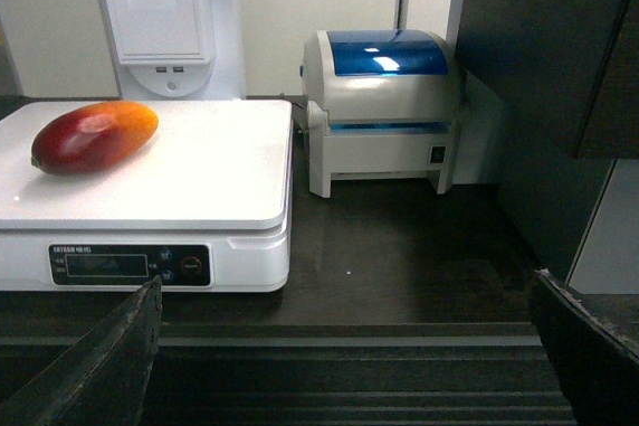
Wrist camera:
Prompt: What's the overall length of the mango at (x=92, y=135)?
Response: 0.115 m, roughly.

Prompt: What depth does the camera see the mango at (x=92, y=135) at?
Response: Close to 0.390 m.

Prompt: gripper aperture needed for the mango at (x=92, y=135)?
Response: Somewhere near 0.061 m.

